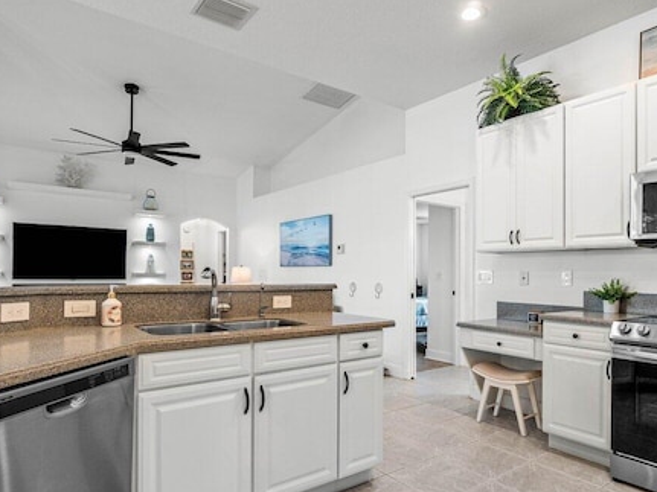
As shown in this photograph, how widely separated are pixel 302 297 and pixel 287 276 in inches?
162

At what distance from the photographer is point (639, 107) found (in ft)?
8.94

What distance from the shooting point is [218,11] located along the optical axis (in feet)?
11.0

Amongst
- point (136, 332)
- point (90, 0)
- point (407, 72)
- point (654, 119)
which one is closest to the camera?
point (136, 332)

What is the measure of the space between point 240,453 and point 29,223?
234 inches

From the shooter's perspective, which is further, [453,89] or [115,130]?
[115,130]

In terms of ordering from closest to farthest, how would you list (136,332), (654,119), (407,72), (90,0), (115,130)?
(136,332), (654,119), (90,0), (407,72), (115,130)

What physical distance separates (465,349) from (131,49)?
4261mm

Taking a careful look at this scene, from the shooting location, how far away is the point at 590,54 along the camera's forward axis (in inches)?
133

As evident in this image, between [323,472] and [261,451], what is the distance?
15.5 inches

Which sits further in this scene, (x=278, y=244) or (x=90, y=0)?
(x=278, y=244)

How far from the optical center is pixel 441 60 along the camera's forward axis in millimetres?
3914

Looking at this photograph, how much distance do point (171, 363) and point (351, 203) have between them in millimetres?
4287

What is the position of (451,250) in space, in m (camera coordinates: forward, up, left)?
(5.87, -0.07, -1.62)

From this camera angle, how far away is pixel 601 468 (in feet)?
8.52

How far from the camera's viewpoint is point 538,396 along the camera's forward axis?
3.51m

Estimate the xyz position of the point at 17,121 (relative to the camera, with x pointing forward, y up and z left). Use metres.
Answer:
(6.12, 1.51, 3.77)

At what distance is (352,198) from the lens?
233 inches

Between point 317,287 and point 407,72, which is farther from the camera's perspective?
point 407,72

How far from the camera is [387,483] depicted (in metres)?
2.50

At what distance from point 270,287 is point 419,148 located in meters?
2.72

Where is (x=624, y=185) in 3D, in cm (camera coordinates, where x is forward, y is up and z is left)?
(279, 39, -188)

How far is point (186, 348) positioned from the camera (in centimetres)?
191
